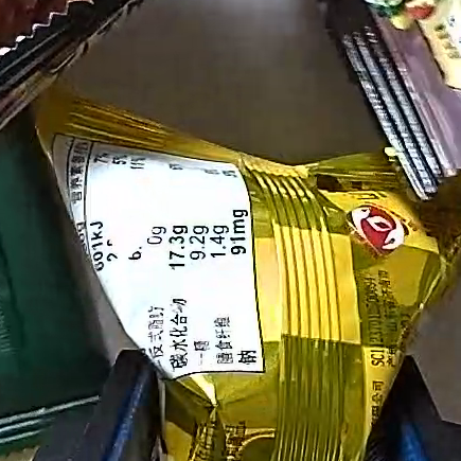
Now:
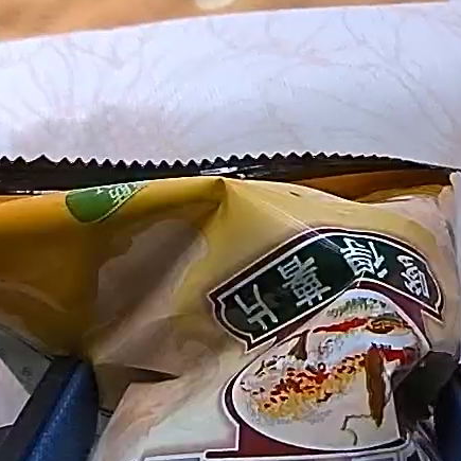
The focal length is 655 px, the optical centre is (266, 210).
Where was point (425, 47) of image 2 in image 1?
out of view
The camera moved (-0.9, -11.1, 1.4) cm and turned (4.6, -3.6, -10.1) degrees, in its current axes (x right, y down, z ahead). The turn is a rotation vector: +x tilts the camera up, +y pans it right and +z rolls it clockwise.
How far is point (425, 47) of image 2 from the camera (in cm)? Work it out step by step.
Match in image 1: out of view, so can't triangulate
Depth ≈ 18.8 cm
